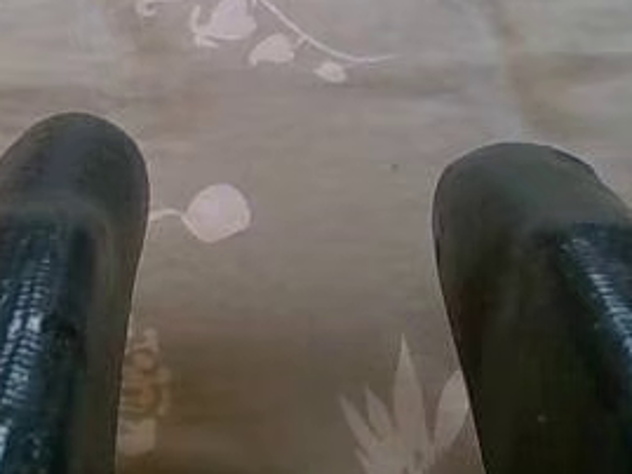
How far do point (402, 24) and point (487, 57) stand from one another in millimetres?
32

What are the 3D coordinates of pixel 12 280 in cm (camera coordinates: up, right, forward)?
(-0.3, -2.1, 6.5)

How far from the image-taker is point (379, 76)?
335 mm

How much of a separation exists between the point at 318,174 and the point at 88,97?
86mm

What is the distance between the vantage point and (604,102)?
0.34 m

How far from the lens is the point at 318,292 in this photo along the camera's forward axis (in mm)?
310

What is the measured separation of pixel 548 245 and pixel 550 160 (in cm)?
2.1

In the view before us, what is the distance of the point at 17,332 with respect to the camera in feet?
0.20

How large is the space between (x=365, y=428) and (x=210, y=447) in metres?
0.05

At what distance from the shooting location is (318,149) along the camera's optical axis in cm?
32.4

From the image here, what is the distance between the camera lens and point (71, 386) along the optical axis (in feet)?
0.20

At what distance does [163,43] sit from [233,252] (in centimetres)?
8.3

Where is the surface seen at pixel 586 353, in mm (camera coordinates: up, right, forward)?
(-8, 18, 69)

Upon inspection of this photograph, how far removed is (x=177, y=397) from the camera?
0.31 meters

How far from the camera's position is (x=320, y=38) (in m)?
0.34

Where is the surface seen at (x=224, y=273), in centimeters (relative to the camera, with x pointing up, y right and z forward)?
(-1.2, -3.1, 30.9)

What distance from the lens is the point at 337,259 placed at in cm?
31.3
